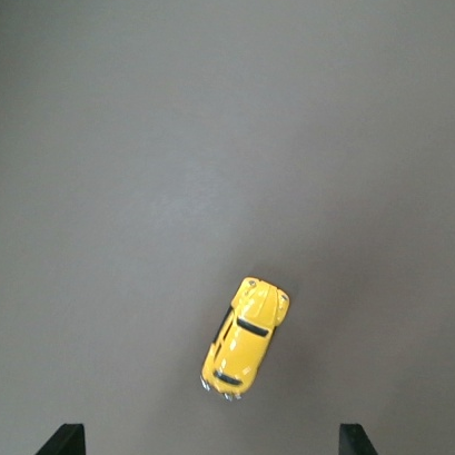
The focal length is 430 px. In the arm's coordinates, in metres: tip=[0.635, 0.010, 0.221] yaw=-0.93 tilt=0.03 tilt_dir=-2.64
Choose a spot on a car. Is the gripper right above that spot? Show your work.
Car: pixel (257, 308)
Going straight down, the gripper lands at: (230, 308)
Error right in the picture ≈ 0.024 m
Error up in the picture ≈ 0.002 m
Picture right, in the arm's axes = (cos(yaw), sin(yaw)) = (cos(-0.93), sin(-0.93)) = (0.598, -0.802)
Picture up, in the arm's axes = (-sin(yaw), cos(yaw)) = (0.802, 0.598)
Move = error right × picture right + error up × picture up = 0.024 × (0.598, -0.802) + 0.002 × (0.802, 0.598) = (0.016, -0.018) m
Target = tip + move = (0.635, 0.010) + (0.016, -0.018) = (0.651, -0.008) m
Distance to move = √(0.016² + (-0.018)²) = 0.024 m
Lined up (within 0.02 m)? 0.024 ≥ 0.02, so no
